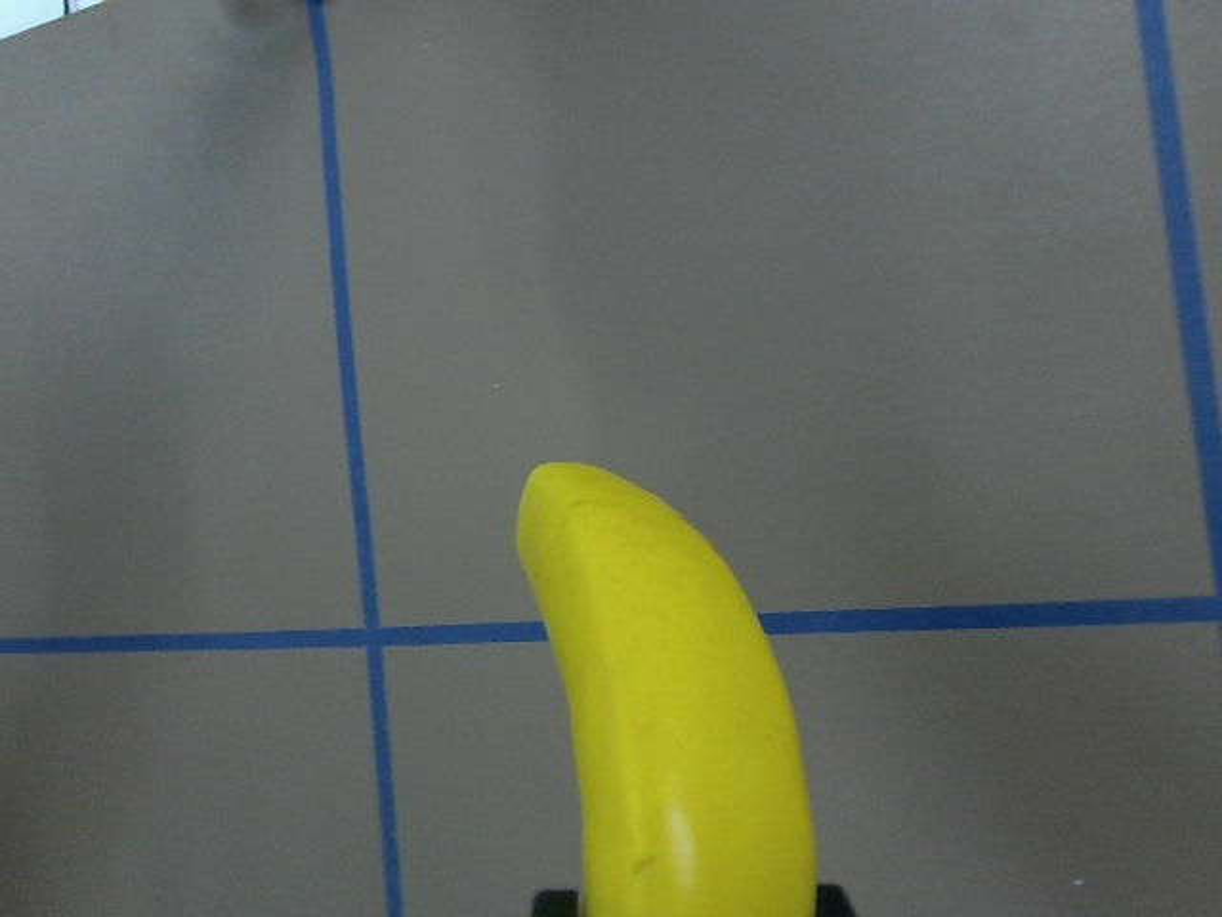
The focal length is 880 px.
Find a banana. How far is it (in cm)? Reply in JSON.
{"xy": [697, 830], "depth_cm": 11.7}
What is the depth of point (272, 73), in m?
0.496
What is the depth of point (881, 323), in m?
0.393
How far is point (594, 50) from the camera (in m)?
0.438
